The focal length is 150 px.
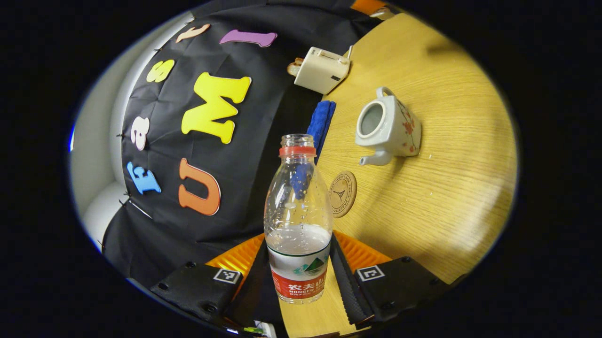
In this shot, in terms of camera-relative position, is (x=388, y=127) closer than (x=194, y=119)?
Yes

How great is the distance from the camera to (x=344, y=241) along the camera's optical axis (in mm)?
108

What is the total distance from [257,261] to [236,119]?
0.595 m

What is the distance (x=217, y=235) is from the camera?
0.660 meters

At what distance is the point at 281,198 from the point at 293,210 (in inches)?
0.49

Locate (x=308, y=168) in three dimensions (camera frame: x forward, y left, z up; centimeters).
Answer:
(10.8, -0.6, 0.3)

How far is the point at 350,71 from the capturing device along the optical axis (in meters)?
0.348

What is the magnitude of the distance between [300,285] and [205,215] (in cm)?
74.1

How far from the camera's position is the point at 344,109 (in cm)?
33.9

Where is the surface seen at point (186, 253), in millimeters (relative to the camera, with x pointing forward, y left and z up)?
(538, 638, -520)

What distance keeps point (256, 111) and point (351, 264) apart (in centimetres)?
61.2

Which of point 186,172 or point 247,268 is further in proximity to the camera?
point 186,172

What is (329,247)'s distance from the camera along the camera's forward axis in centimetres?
11.0

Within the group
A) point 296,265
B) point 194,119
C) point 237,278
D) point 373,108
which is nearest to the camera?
point 237,278

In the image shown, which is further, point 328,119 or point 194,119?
point 194,119

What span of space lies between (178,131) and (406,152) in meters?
0.811

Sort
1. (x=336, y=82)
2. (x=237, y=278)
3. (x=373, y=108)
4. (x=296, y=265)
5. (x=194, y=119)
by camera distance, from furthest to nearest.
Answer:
(x=194, y=119)
(x=336, y=82)
(x=373, y=108)
(x=296, y=265)
(x=237, y=278)

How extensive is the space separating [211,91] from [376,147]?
27.38 inches

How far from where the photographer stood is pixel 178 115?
48.5 cm

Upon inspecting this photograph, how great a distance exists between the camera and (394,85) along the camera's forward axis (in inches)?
6.22

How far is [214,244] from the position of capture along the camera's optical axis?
0.671 meters

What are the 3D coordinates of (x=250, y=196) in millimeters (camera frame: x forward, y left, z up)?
(635, 218, -124)

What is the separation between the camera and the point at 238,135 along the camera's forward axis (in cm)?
55.5
